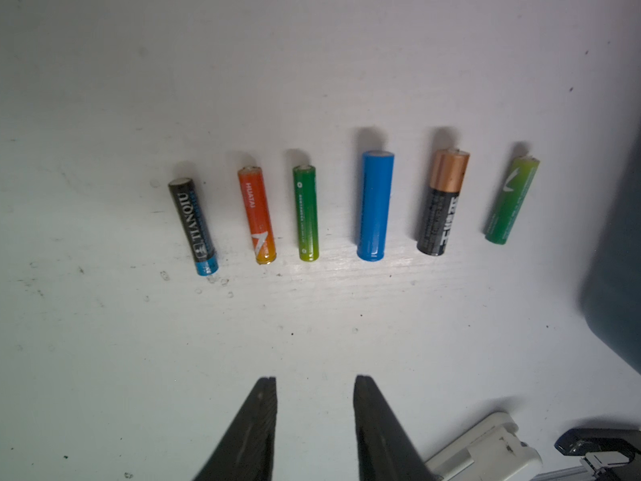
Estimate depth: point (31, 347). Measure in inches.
Point (31, 347) sits 6in from the camera.
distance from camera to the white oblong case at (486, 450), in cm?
Measured from the camera, the white oblong case at (486, 450) is 23cm away.
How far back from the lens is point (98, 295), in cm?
Point (98, 295) appears at a camera distance of 14cm.
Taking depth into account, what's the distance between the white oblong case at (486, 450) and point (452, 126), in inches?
The real-world distance between the white oblong case at (486, 450) and point (452, 126) is approximately 10in.
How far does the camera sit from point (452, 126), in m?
Along the camera's viewing axis, point (452, 126) is 0.12m out.
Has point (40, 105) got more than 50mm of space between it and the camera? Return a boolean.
true
